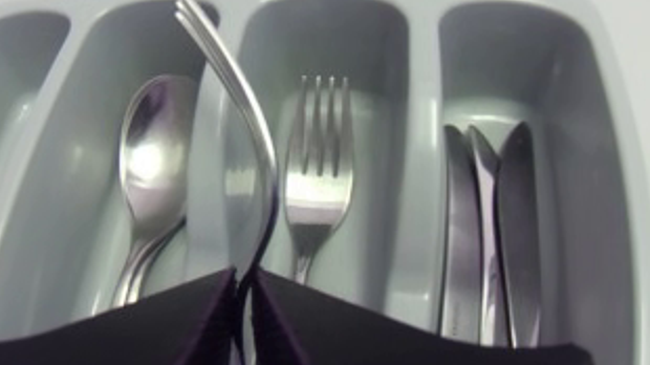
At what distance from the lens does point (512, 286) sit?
0.512 feet

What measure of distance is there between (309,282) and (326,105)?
66 millimetres

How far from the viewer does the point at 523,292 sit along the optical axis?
0.15m

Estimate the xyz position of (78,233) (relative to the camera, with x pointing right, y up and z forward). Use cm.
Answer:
(-9.4, -2.1, 16.7)

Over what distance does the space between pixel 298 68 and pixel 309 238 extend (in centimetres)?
6.4

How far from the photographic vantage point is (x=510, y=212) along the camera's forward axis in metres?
0.17

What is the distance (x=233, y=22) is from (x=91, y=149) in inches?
3.01

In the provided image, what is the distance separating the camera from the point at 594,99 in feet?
0.45

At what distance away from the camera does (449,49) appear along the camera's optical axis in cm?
16.5

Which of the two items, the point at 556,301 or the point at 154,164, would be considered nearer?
the point at 556,301

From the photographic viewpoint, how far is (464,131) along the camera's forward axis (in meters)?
0.19

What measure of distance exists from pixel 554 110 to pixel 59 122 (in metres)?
0.18

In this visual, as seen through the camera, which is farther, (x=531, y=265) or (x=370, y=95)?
(x=370, y=95)

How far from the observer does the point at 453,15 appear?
6.01 inches

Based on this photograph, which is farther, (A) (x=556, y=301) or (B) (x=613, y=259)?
(A) (x=556, y=301)

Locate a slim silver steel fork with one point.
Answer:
(256, 133)

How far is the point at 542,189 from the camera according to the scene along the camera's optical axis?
17.3cm

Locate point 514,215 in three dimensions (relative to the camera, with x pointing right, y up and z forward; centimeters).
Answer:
(7.1, -1.3, 16.8)
